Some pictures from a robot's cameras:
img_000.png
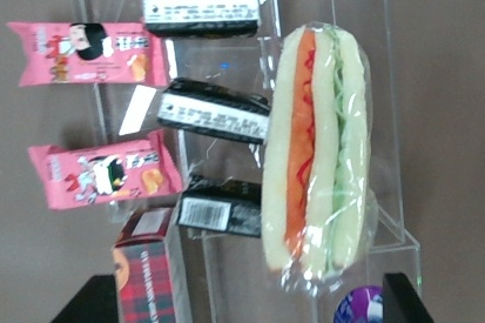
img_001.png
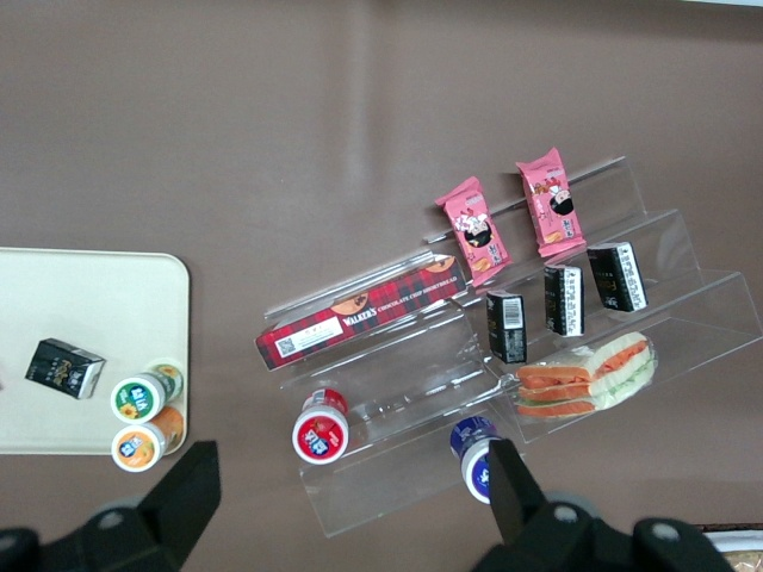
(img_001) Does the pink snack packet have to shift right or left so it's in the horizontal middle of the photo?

left

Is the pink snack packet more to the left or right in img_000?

left

